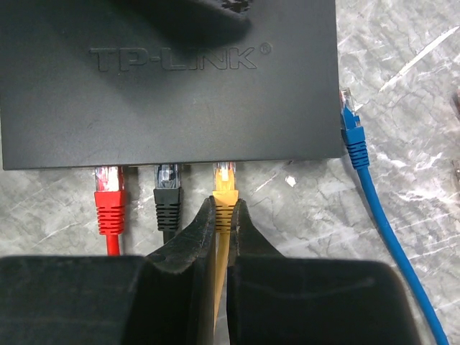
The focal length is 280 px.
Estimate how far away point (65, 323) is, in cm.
3.0
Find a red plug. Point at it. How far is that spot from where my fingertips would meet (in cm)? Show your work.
Where the fingertips would meet: pixel (225, 206), depth ~ 14.9 cm
Red plug: pixel (109, 194), depth ~ 13.8 cm
Forward = object depth - fingertip depth = 13.8 - 14.9 = -1.1 cm
Right of the fingertips ~ -5.6 cm
Down from the fingertips ~ -0.7 cm
Total distance = sqrt(forward**2 + right**2 + down**2) = sqrt((-1.1)**2 + (-5.6)**2 + (-0.7)**2) = 5.7 cm
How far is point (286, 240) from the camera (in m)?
0.16
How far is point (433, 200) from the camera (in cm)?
16.8
